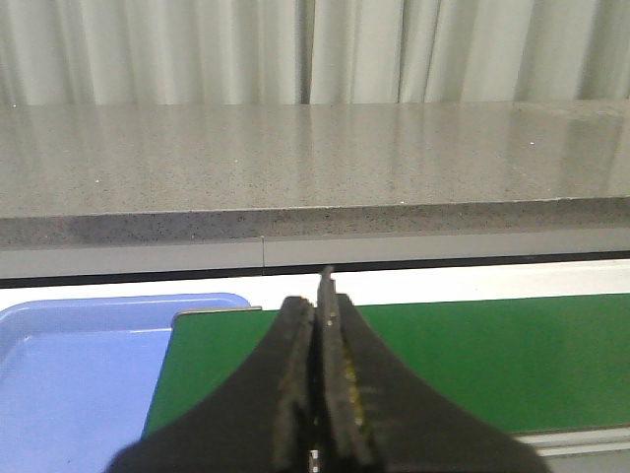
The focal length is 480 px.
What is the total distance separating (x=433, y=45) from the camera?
1049 millimetres

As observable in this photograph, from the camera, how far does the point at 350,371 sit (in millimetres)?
80

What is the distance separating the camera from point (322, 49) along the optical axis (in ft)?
3.351

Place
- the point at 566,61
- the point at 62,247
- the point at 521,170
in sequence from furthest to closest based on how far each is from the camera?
the point at 566,61
the point at 521,170
the point at 62,247

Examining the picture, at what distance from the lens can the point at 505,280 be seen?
1.966 ft

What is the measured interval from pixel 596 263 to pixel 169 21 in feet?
2.904

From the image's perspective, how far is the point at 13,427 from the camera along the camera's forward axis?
0.402m

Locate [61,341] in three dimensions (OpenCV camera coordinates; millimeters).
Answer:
(-262, 131, 503)

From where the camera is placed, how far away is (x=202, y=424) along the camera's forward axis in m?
0.066

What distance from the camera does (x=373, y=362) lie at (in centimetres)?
8.3

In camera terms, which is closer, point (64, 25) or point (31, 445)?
point (31, 445)

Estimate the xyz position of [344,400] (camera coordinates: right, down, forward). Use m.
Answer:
(0.004, 0.029, 0.075)

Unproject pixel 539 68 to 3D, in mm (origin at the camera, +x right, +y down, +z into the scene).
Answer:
(518, -338, 1125)

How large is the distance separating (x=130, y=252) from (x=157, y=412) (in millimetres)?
298

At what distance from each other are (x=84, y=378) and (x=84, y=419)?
0.052 m

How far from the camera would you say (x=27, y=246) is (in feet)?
1.912

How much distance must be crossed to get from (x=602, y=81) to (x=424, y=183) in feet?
2.509

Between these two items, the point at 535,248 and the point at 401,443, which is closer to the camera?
the point at 401,443

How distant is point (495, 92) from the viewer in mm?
1118

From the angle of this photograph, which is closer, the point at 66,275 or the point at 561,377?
the point at 561,377

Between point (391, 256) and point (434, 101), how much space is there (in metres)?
0.594

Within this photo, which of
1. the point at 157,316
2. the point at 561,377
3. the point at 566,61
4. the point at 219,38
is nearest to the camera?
the point at 561,377

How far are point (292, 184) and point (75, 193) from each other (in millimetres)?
281
